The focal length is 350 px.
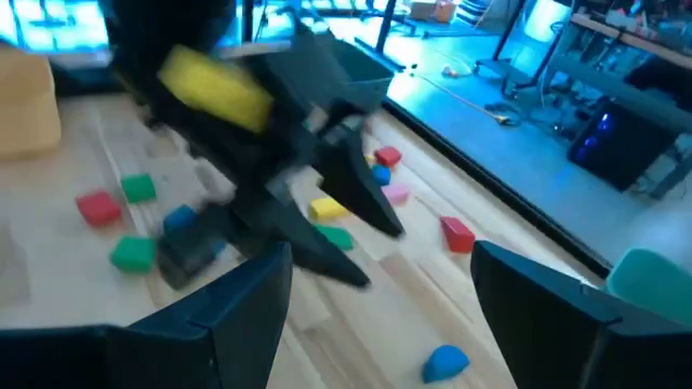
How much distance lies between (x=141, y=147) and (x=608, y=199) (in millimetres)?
2796

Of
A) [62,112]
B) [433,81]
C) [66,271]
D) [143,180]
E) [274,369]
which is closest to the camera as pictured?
[274,369]

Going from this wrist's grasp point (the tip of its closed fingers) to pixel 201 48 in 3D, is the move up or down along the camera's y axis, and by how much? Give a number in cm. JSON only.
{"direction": "up", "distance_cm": 9.5}

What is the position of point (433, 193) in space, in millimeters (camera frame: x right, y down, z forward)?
(126, -2, 558)

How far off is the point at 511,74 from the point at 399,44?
1.172 metres

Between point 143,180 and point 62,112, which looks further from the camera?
point 62,112

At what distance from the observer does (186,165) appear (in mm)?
482

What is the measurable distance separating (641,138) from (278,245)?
304.2cm

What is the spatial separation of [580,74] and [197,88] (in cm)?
325.7

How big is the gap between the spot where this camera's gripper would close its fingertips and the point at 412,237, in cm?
37.5

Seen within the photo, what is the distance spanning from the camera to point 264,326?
0.083 metres

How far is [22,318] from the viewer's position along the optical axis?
0.979 feet

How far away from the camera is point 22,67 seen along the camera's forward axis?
457 millimetres

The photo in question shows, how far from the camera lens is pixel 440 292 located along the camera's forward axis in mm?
417

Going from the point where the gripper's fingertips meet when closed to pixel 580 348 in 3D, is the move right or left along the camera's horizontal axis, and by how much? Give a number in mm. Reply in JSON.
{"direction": "right", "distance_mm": 30}

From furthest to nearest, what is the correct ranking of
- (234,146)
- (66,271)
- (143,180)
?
(143,180) → (66,271) → (234,146)

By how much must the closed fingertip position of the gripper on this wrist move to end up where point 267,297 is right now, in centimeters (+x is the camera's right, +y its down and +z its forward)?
(-3.1, 0.6, -2.5)

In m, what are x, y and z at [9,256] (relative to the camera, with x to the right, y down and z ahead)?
(-0.329, 0.059, 0.335)

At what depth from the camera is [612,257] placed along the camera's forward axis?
76.04 inches

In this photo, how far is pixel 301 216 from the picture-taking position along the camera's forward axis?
19.6cm

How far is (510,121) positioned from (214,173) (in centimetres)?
290.5

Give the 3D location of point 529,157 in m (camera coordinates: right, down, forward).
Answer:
(1.300, -0.281, 2.596)

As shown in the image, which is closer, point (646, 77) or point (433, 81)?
point (646, 77)

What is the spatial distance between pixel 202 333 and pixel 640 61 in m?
3.432

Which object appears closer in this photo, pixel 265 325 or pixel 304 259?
pixel 265 325

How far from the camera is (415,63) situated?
3.421 metres

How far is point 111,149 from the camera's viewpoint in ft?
1.553
